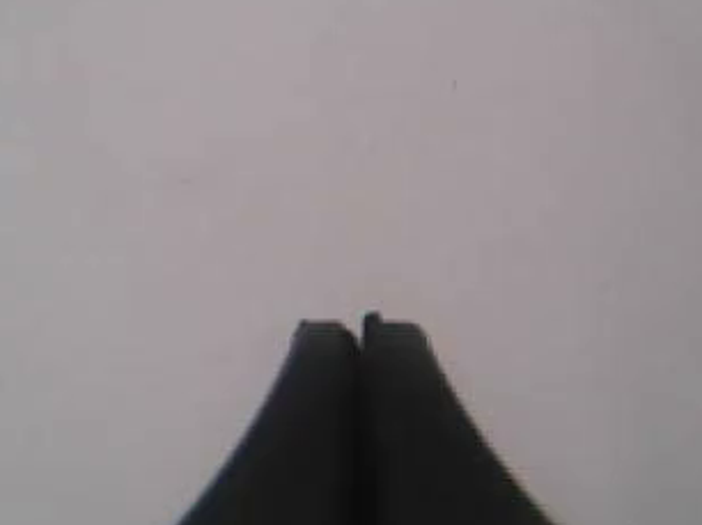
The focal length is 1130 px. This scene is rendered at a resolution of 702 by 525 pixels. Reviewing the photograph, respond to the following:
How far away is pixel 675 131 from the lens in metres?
0.321

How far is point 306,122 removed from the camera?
345mm

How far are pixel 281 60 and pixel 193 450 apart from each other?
143 mm

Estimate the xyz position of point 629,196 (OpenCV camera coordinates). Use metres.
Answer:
(0.076, -0.018, 0.309)

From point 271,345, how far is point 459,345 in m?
0.048

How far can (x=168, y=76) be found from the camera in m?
0.368

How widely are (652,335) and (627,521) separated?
1.90 inches

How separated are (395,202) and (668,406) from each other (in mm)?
93

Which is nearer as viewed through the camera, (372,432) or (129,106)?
(372,432)

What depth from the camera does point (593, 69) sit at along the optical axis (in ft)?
1.125

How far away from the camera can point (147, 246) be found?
0.320 meters

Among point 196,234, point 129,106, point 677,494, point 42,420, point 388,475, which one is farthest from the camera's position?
point 129,106

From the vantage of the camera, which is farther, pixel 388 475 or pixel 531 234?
pixel 531 234

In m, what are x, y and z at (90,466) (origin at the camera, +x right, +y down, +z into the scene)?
(-0.062, 0.047, 0.277)

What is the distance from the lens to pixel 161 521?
0.266 meters

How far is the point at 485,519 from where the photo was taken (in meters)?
0.083

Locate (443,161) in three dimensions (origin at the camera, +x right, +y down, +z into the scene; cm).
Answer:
(2.7, -2.9, 32.6)

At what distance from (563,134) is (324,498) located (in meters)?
0.255

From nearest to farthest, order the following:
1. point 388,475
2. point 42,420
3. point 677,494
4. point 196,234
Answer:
1. point 388,475
2. point 677,494
3. point 42,420
4. point 196,234

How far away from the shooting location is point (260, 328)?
296mm

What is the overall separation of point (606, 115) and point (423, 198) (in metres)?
0.061

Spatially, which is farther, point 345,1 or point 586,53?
point 345,1

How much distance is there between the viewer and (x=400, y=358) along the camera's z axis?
0.365ft
